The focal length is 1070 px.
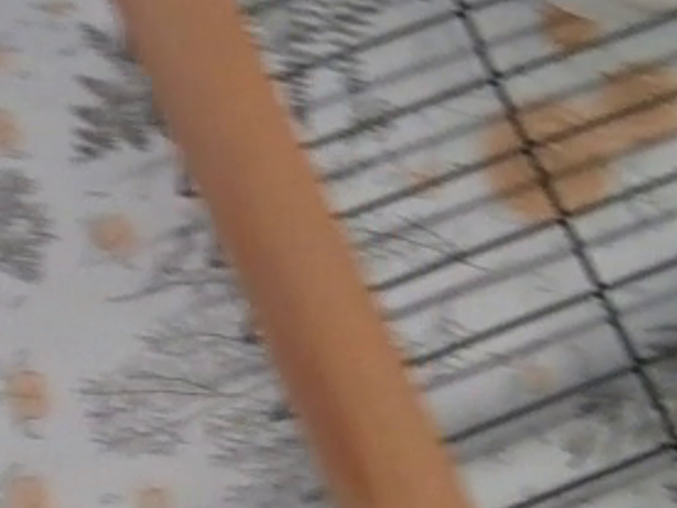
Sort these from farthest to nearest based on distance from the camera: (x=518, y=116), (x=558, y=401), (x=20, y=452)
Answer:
(x=518, y=116), (x=558, y=401), (x=20, y=452)

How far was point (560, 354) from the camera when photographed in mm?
374

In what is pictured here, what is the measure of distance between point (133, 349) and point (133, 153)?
2.79 inches

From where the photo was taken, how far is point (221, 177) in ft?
0.53

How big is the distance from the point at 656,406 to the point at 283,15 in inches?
7.36

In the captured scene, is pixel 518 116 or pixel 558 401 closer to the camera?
pixel 558 401

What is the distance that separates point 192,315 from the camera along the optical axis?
35.8cm

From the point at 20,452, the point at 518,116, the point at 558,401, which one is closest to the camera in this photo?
the point at 20,452

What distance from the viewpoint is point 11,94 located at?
14.66 inches

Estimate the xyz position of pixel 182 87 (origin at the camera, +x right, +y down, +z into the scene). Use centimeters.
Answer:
(-2.5, -2.6, 16.5)

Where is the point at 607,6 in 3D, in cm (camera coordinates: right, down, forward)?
(8.5, -8.0, 38.2)

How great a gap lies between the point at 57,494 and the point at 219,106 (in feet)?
0.68

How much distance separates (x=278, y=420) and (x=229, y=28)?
201 mm

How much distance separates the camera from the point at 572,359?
37.4cm

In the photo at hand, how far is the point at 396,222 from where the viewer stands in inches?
14.96

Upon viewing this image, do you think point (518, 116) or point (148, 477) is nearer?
point (148, 477)

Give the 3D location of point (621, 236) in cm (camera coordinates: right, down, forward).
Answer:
(9.4, -0.5, 39.1)

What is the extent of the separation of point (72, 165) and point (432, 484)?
0.25 metres

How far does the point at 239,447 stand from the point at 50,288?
3.30 inches

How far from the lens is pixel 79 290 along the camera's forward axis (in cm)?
35.4

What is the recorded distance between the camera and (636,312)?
38.3 centimetres

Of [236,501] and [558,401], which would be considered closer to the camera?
[236,501]

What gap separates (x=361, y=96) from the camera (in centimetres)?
39.3
